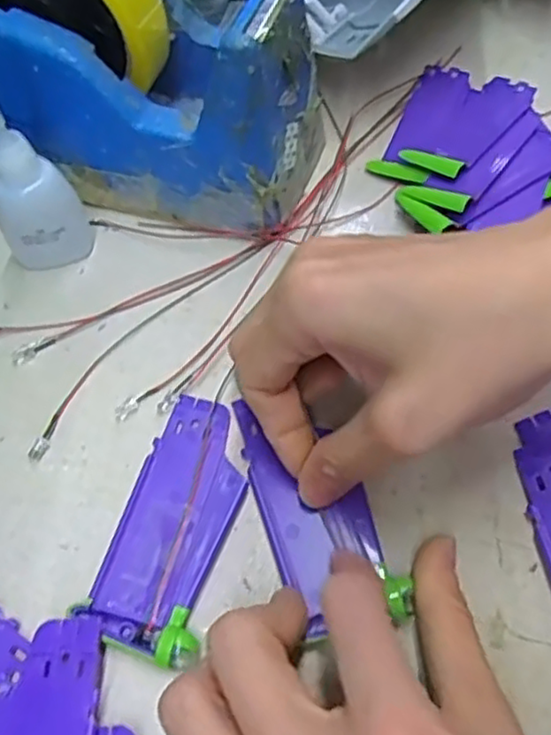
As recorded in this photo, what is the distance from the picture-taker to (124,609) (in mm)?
233

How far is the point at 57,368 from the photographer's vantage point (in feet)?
0.929

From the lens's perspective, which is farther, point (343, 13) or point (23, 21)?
point (343, 13)

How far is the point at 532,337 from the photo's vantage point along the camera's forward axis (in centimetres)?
19.1

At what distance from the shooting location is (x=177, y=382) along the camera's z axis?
27.5cm

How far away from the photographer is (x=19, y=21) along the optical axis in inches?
10.19

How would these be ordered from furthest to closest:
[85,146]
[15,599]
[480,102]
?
[480,102]
[85,146]
[15,599]

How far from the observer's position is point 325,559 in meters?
0.239

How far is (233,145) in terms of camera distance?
268 mm

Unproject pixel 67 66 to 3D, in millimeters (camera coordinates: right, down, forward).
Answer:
(-81, -117, 260)

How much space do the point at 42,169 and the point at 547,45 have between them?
269 mm

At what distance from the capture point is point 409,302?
19.5cm

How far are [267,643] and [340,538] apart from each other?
0.063 m

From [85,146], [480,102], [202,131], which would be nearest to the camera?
[202,131]

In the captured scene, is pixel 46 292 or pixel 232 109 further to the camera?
pixel 46 292

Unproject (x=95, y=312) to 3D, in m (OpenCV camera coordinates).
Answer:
(-0.077, -0.024, 0.295)

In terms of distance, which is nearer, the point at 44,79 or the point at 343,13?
the point at 44,79

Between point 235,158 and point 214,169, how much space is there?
1.3 cm

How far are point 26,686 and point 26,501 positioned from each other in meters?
0.064

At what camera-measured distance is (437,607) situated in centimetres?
21.8

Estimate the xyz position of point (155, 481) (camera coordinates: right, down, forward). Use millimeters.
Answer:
(-44, 41, 255)

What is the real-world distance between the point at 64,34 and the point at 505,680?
0.275 meters

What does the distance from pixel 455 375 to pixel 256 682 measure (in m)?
0.094
